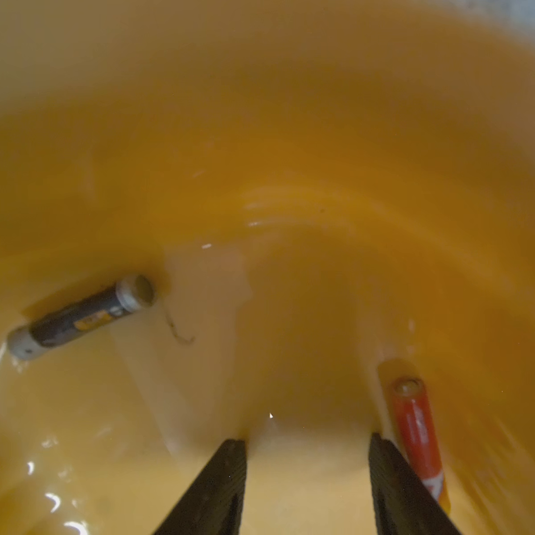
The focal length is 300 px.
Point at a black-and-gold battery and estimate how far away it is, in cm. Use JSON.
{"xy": [129, 296], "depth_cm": 7.3}
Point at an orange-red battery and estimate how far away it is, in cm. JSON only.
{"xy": [411, 407], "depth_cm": 8.2}
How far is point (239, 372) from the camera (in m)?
0.083
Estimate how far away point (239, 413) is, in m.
0.087
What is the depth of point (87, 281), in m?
0.078
